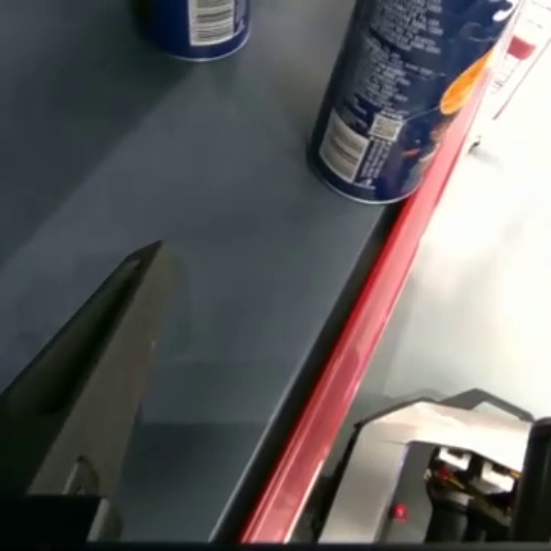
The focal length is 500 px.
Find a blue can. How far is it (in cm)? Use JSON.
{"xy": [420, 43], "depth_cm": 18.2}
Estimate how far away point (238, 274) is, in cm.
22.9
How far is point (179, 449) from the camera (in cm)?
19.3
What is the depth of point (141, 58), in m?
0.275
